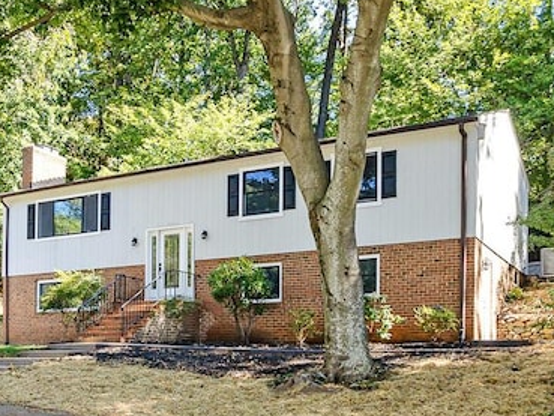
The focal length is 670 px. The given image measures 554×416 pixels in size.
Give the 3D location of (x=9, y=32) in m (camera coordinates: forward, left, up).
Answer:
(12.32, 4.74, 3.13)

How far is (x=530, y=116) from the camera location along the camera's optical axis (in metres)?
21.6

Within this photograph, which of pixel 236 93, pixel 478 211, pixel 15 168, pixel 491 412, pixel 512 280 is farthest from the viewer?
pixel 236 93

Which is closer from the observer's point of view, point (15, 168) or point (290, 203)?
point (290, 203)

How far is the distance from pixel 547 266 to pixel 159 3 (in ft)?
59.0

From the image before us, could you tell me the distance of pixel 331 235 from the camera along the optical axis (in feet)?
33.1

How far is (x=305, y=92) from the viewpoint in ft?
33.7

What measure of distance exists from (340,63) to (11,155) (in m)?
13.7

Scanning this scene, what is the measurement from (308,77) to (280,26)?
21104mm

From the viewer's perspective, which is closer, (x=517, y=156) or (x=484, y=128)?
(x=484, y=128)

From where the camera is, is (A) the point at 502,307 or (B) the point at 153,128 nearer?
(A) the point at 502,307

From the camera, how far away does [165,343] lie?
1682 centimetres

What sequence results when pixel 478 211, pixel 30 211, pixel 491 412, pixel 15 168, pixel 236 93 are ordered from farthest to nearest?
pixel 236 93 → pixel 15 168 → pixel 30 211 → pixel 478 211 → pixel 491 412

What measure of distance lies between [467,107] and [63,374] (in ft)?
54.7

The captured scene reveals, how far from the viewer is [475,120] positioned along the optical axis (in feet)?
45.3

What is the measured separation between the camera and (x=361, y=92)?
981 cm

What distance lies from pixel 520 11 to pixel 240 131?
11328 millimetres

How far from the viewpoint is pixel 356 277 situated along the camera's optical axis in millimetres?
10180

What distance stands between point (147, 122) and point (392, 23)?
10570mm

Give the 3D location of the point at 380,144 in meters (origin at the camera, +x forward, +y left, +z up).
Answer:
(14.93, -2.35, 1.43)

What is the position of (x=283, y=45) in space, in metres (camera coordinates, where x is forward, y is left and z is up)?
(10.24, -0.10, 2.48)

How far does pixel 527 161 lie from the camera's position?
23.4 m

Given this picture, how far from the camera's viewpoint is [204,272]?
17673 mm
